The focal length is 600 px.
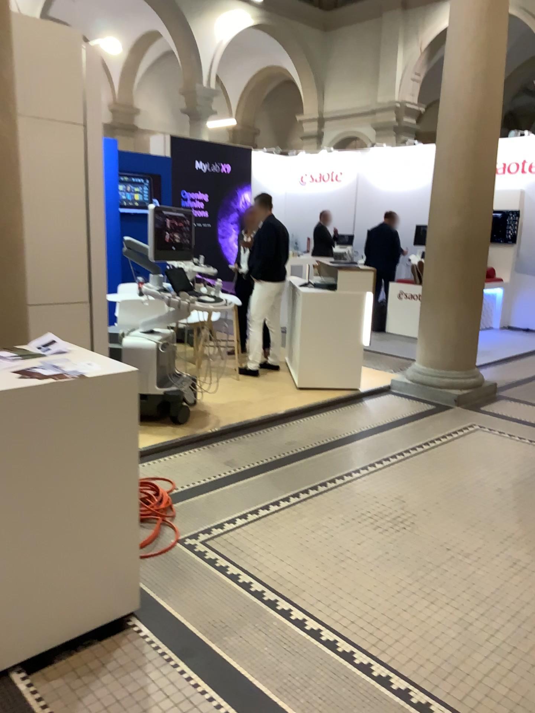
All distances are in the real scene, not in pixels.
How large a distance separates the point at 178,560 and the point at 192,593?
0.26 m

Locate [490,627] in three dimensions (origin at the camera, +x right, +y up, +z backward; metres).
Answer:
(0.87, -1.07, -2.33)

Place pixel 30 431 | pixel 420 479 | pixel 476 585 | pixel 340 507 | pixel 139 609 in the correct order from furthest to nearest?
pixel 420 479 > pixel 340 507 > pixel 476 585 > pixel 139 609 > pixel 30 431

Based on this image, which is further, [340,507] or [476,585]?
[340,507]

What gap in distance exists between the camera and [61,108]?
126 inches

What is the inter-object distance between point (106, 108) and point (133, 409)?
6.94 feet

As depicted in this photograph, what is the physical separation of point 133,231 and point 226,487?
184cm

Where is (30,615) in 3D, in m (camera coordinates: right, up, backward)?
(-0.81, -0.89, -2.04)

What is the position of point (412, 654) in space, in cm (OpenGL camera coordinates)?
(52, -109, -216)

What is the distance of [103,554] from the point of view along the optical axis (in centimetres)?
218

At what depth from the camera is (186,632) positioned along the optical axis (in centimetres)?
223

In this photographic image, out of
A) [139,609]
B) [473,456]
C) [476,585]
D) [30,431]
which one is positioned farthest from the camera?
[473,456]

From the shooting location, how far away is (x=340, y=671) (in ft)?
6.78

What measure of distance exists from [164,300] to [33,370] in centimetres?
242

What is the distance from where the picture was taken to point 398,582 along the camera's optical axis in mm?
2596

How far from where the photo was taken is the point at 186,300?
4.57 meters

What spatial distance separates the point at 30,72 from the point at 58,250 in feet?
3.00

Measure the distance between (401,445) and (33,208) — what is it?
283cm

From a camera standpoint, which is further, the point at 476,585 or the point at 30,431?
the point at 476,585

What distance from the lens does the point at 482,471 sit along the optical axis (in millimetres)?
3830

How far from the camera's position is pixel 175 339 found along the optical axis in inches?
183

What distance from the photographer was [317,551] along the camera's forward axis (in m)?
2.82
